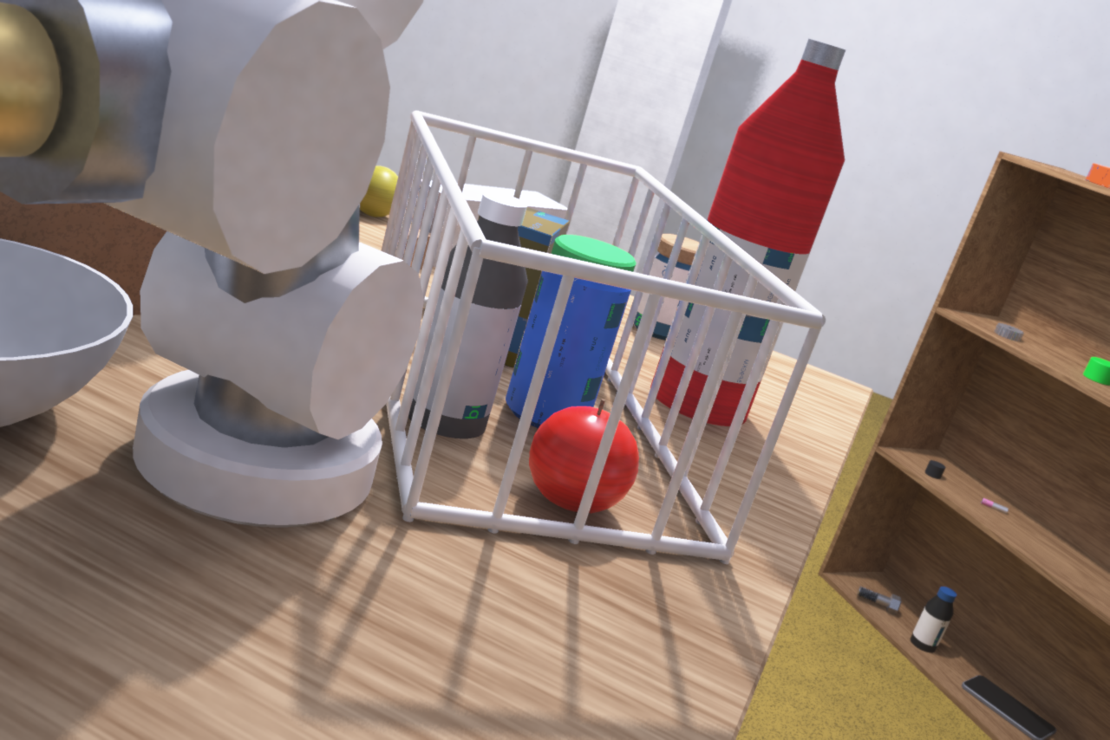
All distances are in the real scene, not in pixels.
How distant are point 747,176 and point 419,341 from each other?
31.5 centimetres

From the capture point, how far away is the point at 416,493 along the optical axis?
23.13 inches

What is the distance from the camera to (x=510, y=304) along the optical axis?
0.69m

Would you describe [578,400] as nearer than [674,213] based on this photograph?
Yes

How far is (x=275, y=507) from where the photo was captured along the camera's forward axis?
1.776 ft

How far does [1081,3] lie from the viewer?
2.91 m

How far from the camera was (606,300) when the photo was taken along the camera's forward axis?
728 mm

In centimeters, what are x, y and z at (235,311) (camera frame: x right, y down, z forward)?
(-15.9, -2.9, 52.1)

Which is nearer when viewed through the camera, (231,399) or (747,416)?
(231,399)

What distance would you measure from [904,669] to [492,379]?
1.39 meters

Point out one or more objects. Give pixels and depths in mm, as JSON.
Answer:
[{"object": "jar", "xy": [576, 334], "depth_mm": 734}]

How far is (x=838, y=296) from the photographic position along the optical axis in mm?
3318

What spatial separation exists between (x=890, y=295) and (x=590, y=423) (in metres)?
2.83

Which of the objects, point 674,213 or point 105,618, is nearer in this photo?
point 105,618

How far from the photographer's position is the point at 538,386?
57.7 centimetres

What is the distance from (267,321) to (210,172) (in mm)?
181

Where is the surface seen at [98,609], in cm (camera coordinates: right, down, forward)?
(-19.8, 10.4, 45.4)

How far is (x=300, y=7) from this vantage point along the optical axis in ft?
1.15
